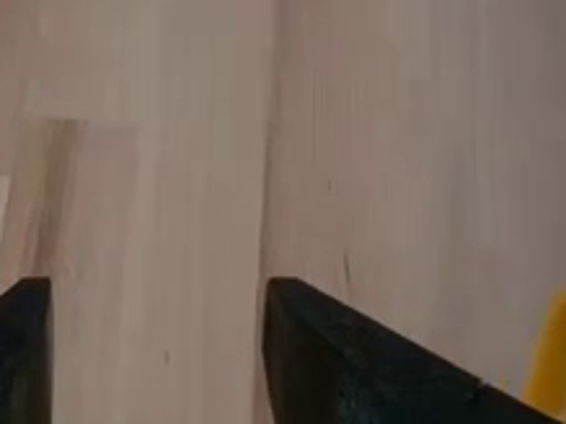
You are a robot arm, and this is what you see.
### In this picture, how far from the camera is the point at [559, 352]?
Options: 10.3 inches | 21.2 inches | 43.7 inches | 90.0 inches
10.3 inches

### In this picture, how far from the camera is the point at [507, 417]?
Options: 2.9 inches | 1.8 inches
2.9 inches

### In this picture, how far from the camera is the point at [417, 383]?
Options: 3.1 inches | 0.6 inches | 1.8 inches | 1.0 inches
3.1 inches

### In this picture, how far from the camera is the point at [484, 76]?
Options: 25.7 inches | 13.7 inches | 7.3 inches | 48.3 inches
13.7 inches

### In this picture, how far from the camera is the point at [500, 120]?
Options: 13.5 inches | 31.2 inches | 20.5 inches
13.5 inches

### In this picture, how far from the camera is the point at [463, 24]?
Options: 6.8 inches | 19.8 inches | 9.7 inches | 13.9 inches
13.9 inches

